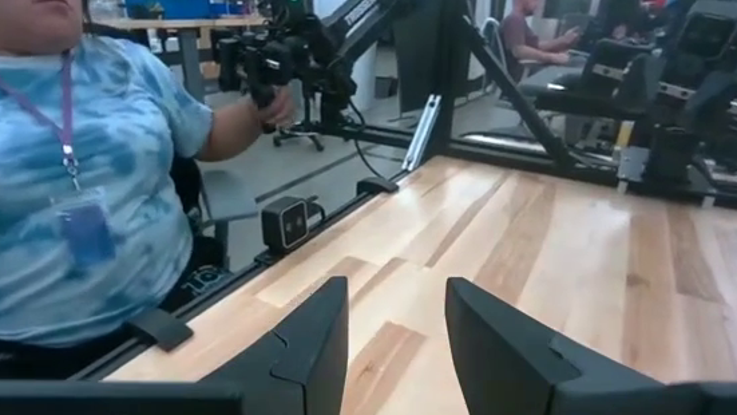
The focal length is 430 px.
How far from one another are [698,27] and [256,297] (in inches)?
20.58

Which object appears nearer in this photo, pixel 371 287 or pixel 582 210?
pixel 371 287

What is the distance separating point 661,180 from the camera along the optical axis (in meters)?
0.659

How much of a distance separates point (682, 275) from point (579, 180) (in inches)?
10.95

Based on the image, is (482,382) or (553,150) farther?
(553,150)

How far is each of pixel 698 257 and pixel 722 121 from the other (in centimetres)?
15.1

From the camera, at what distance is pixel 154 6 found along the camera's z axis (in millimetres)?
2502

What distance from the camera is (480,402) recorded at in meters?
0.083

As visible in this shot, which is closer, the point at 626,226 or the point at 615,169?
the point at 626,226

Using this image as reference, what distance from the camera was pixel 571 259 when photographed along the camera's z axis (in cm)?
48.2

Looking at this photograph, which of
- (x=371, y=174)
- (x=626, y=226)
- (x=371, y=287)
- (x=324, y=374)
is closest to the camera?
(x=324, y=374)

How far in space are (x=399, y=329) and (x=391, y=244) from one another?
14.8 cm

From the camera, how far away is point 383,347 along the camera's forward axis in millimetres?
344

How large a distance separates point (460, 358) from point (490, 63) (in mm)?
703

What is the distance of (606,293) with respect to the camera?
0.423 m

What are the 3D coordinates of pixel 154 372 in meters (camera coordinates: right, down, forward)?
(-0.156, 0.120, 0.308)

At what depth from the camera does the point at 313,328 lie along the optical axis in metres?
0.075

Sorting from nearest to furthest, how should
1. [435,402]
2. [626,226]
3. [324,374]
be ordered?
[324,374], [435,402], [626,226]

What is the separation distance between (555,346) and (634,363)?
338 mm

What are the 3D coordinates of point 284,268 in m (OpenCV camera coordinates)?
(-0.086, 0.062, 0.441)

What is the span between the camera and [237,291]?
40.2 centimetres

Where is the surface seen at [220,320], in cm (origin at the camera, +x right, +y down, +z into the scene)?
(-12.6, 9.6, 36.3)

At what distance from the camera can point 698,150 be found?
2.118 feet
